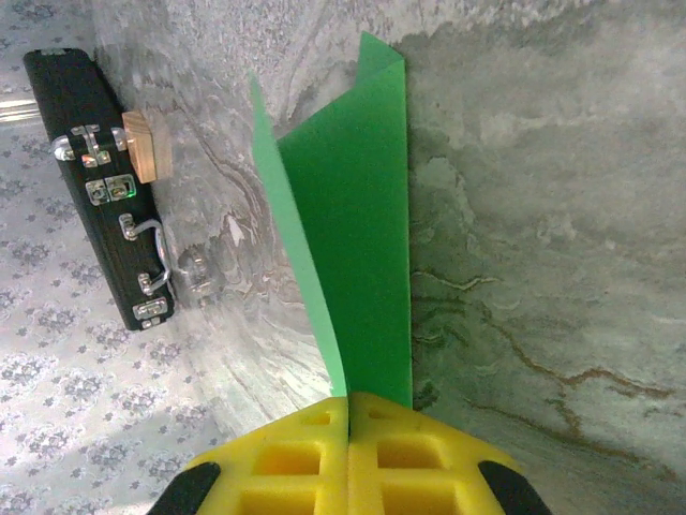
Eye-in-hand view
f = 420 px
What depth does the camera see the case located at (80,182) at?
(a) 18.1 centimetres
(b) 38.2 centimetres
b
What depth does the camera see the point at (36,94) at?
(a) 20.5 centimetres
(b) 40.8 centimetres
b
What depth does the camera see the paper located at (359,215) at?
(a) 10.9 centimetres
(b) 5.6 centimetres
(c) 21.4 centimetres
a
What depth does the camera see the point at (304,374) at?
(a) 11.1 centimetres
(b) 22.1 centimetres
b
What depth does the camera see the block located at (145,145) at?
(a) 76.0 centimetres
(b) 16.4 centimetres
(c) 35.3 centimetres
c
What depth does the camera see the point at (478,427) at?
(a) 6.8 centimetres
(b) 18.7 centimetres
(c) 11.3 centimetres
c
